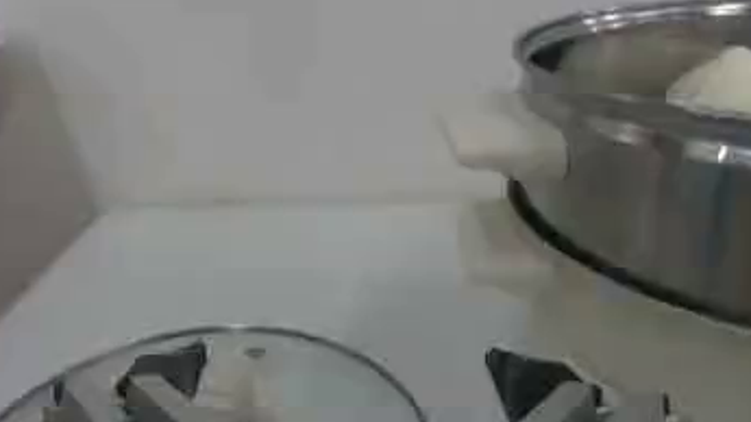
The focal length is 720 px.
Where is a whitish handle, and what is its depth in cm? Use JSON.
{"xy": [499, 133], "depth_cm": 30.7}
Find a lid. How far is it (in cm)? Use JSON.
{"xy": [281, 377], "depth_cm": 48.3}
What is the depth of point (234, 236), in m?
0.708
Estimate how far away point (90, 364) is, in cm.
52.1
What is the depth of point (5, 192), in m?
0.826
